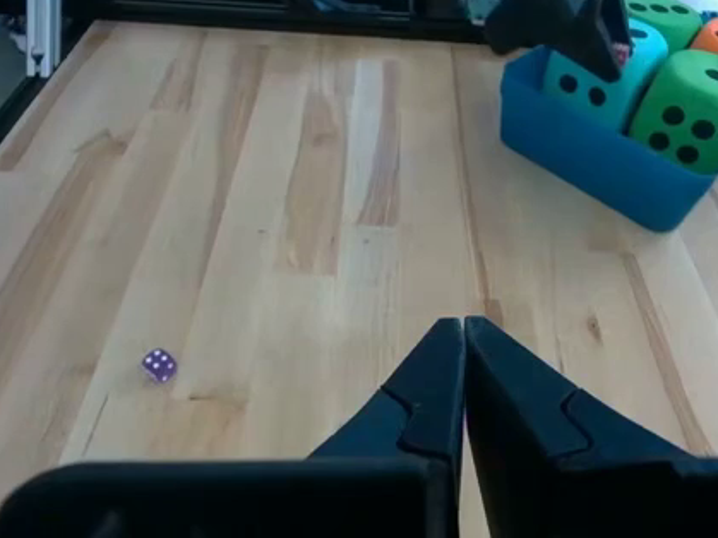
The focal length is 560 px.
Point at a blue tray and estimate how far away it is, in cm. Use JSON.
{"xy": [616, 170], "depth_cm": 42.6}
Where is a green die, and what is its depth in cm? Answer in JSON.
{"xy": [700, 105], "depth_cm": 42.7}
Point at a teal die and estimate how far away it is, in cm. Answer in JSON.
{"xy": [600, 100], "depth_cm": 47.2}
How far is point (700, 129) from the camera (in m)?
0.435
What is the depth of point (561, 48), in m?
0.400
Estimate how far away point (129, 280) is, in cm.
36.1
